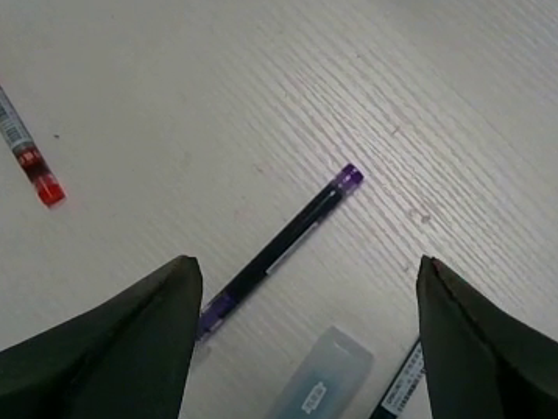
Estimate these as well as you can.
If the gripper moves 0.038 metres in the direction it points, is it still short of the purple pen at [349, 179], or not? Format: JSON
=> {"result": true}
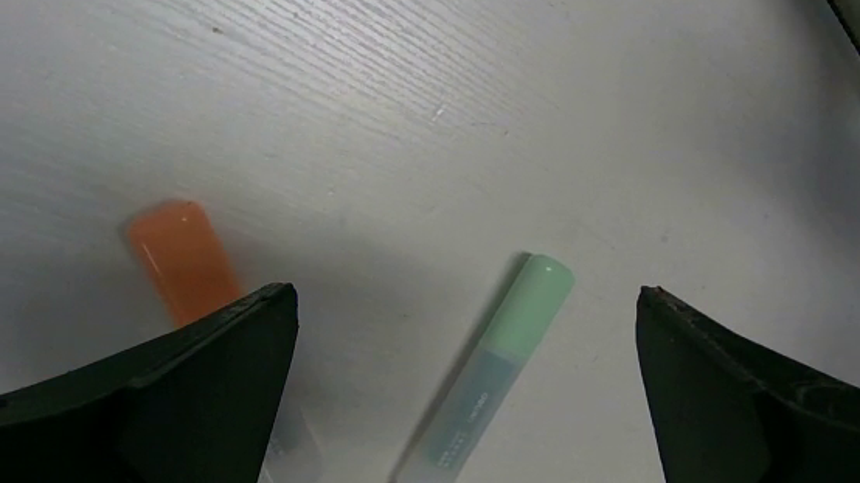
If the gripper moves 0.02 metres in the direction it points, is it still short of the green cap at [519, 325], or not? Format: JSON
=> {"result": true}
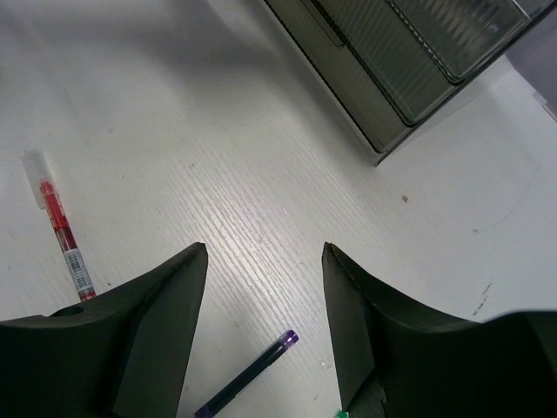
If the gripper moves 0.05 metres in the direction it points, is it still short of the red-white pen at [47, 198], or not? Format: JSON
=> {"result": true}
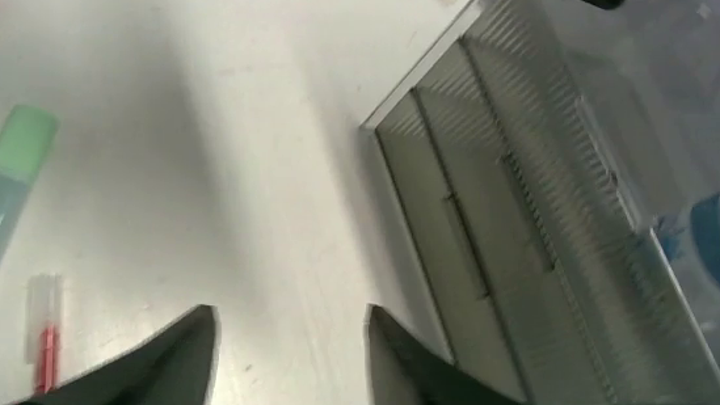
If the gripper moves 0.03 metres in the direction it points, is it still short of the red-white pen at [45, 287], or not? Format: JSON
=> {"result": true}
